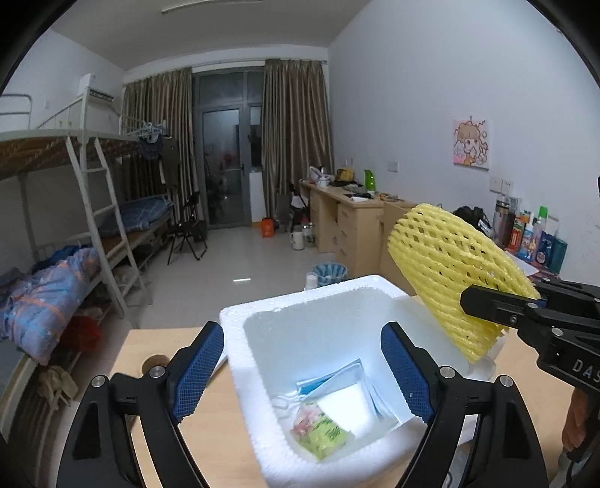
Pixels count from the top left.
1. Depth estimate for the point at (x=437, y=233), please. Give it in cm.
12.9 centimeters.
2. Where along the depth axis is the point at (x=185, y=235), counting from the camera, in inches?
100.7 inches.
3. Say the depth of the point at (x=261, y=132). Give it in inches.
119.8 inches.
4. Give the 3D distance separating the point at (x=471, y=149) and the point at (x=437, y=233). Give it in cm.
141.7 centimeters.
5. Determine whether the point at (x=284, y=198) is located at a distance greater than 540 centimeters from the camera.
No.
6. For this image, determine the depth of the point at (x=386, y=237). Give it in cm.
113.4 centimeters.
